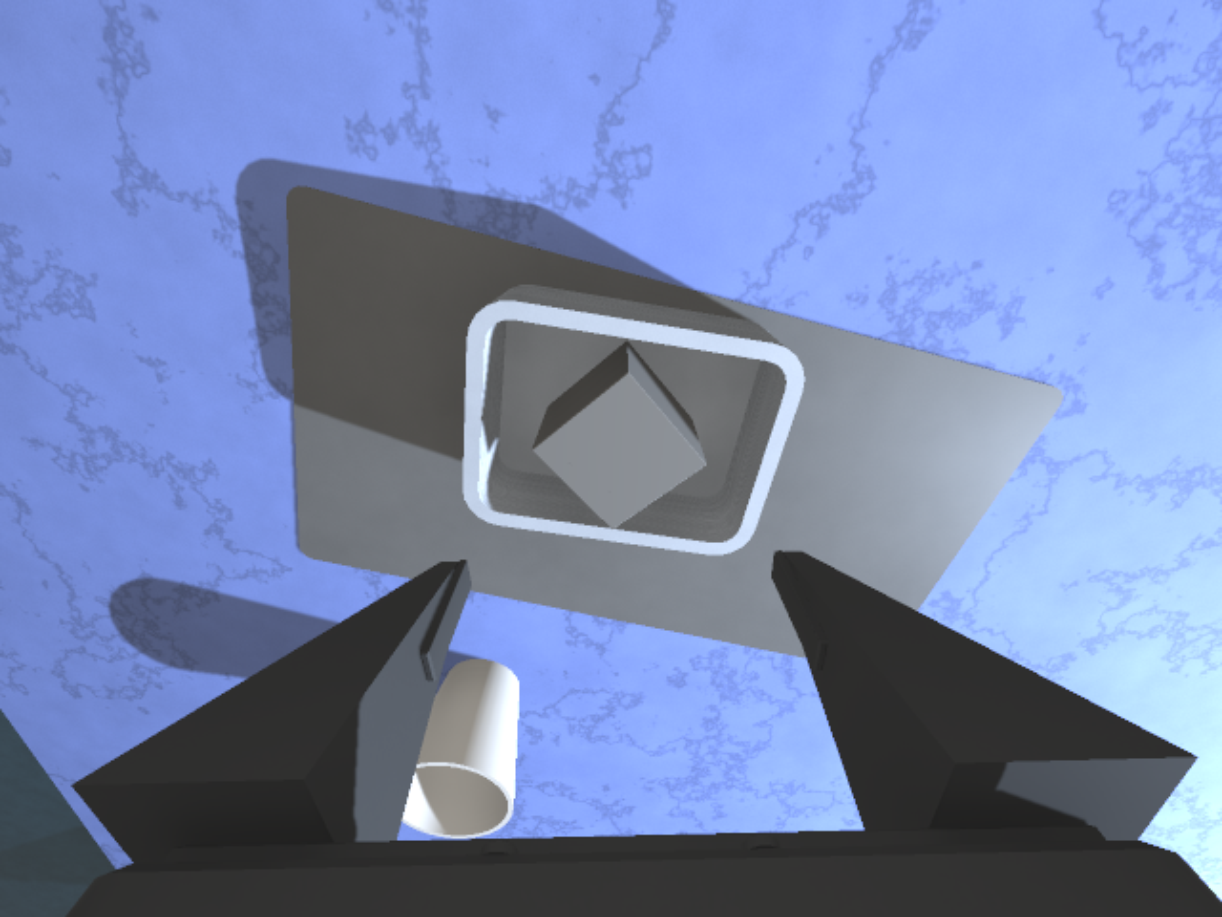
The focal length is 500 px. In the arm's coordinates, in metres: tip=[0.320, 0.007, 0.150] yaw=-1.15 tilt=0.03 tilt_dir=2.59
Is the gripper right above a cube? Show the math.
Cube: at (619, 438)
Where the gripper would land: (620, 443)
Gap right in the image ≈ 0.000 m
Gap up in the image ≈ 0.002 m
Image right, in the arm's axes = (cos(yaw), sin(yaw)) = (cos(-1.15), sin(-1.15)) = (0.408, -0.913)
Image up, in the arm's axes = (-sin(yaw), cos(yaw)) = (0.913, 0.408)
Move = gap right × image right + gap up × image up = 0.000 × (0.408, -0.913) + 0.002 × (0.913, 0.408) = (0.002, 0.001) m
Target = tip + move = (0.320, 0.007) + (0.002, 0.001) = (0.322, 0.008) m
Distance to move = √(0.002² + 0.001²) = 0.002 m
Lined up (within 0.02 m)? 0.002 < 0.02, so yes
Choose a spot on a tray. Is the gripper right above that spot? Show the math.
Tray: at (703, 384)
Where the gripper would land: (620, 443)
Gap right in the image ≈ 0.041 m
Gap up in the image ≈ 0.007 m
Image right, in the arm's axes = (cos(yaw), sin(yaw)) = (cos(-1.15), sin(-1.15)) = (0.408, -0.913)
Image up, in the arm's axes = (-sin(yaw), cos(yaw)) = (0.913, 0.408)
Move = gap right × image right + gap up × image up = 0.041 × (0.408, -0.913) + 0.007 × (0.913, 0.408) = (0.023, -0.035) m
Target = tip + move = (0.320, 0.007) + (0.023, -0.035) = (0.343, -0.028) m
Distance to move = √(0.023² + (-0.035)²) = 0.042 m
Lined up (within 0.02 m)? 0.042 ≥ 0.02, so no
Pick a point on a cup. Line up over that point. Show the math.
Cup: at (474, 744)
Where the gripper would land: (620, 443)
Gap right in the image ≈ -0.088 m
Gap up in the image ≈ -0.181 m
Image right, in the arm's axes = (cos(yaw), sin(yaw)) = (cos(-1.15), sin(-1.15)) = (0.408, -0.913)
Image up, in the arm's axes = (-sin(yaw), cos(yaw)) = (0.913, 0.408)
Move = gap right × image right + gap up × image up = -0.088 × (0.408, -0.913) + (-0.181) × (0.913, 0.408) = (-0.201, 0.006) m
Target = tip + move = (0.320, 0.007) + (-0.201, 0.006) = (0.119, 0.013) m
Distance to move = √((-0.201)² + 0.006²) = 0.201 m
Lined up before the move (within 0.02 m)? 0.201 ≥ 0.02, so no
